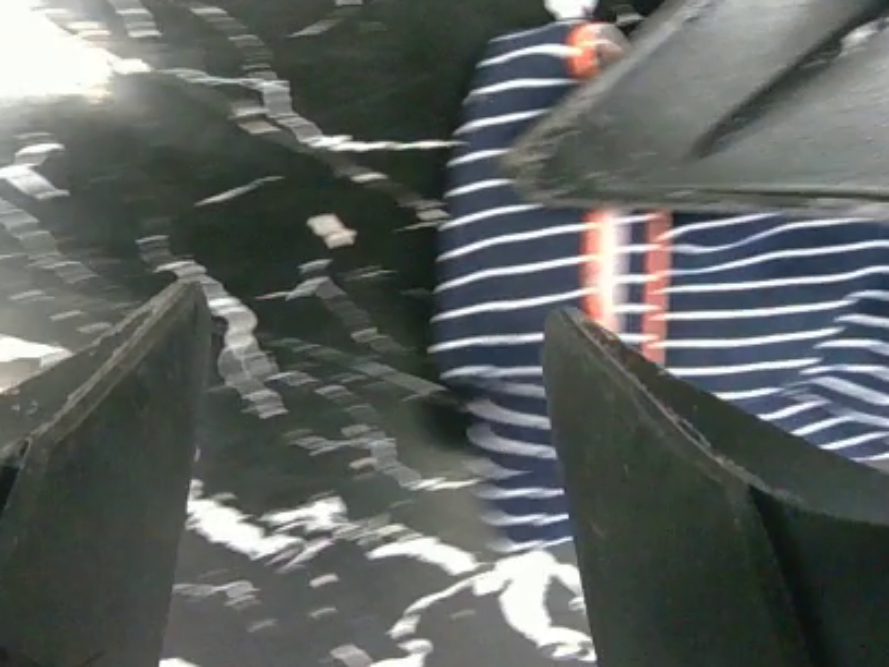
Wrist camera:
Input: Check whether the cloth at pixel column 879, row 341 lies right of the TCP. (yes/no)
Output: yes
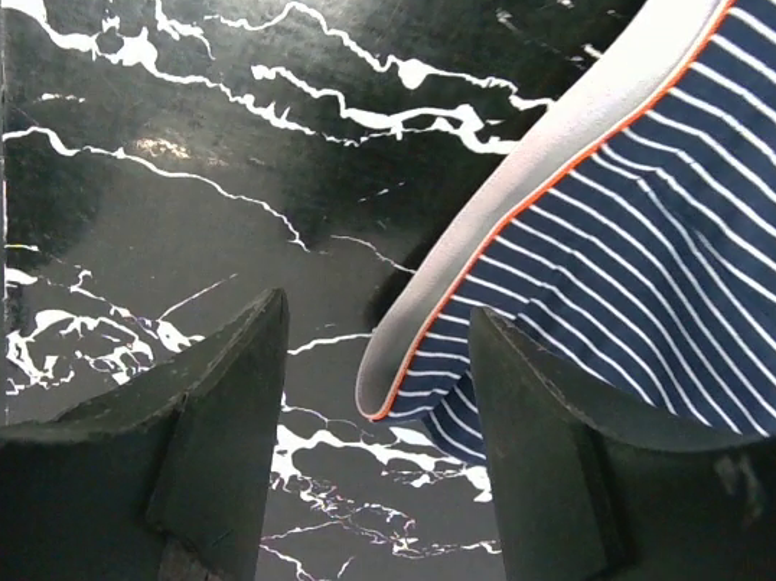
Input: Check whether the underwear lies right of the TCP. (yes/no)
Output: yes
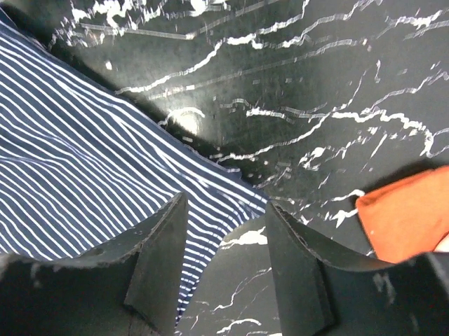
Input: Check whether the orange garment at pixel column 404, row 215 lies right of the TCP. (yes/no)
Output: yes
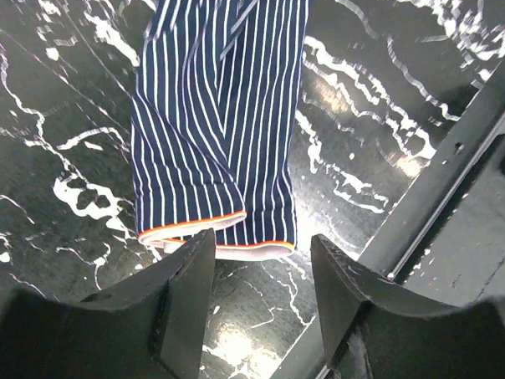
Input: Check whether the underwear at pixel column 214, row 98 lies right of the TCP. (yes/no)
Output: no
